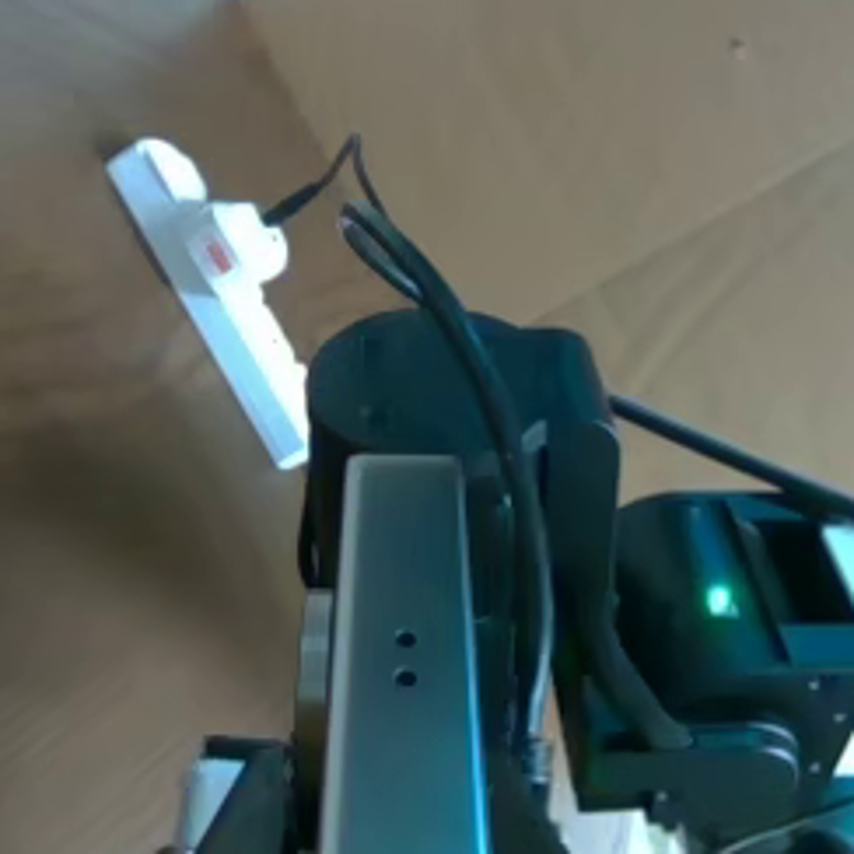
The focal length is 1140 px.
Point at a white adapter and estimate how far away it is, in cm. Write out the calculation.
Position in the image: (218, 253)
Edge pixels: (193, 317), (284, 264)
Span in the image = √((284 - 193)² + (317 - 264)²) = 105 px
True span ≈ 6.2 cm
Depth = focal length · true span / span in the image = 1140 · 6.2 / 105 = 67.3 cm
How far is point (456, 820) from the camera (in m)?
0.073
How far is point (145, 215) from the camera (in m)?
0.668
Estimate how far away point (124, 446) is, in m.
0.539
